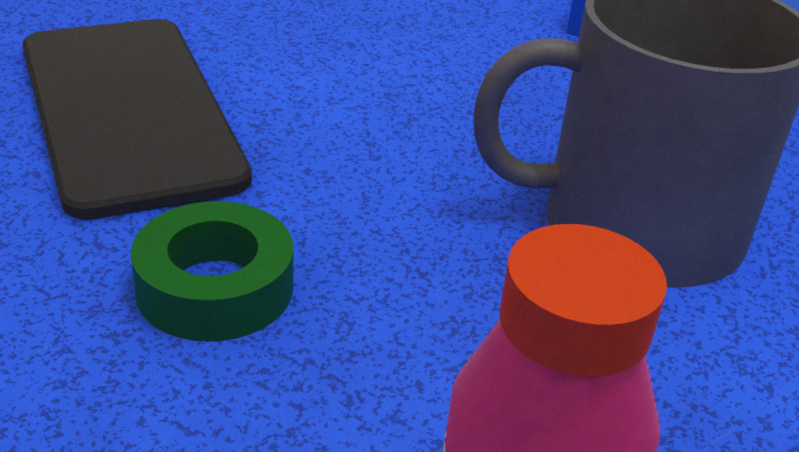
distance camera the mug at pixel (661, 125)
about 34.5 cm
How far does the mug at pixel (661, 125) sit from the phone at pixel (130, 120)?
about 23.1 cm
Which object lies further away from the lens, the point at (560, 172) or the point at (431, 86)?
the point at (431, 86)
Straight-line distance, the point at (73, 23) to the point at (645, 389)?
about 42.6 cm
